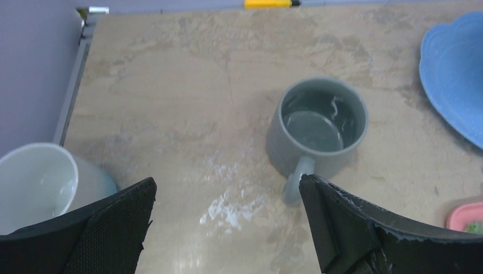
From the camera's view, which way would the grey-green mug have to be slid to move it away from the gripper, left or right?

right

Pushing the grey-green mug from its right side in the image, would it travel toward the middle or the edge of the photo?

the middle

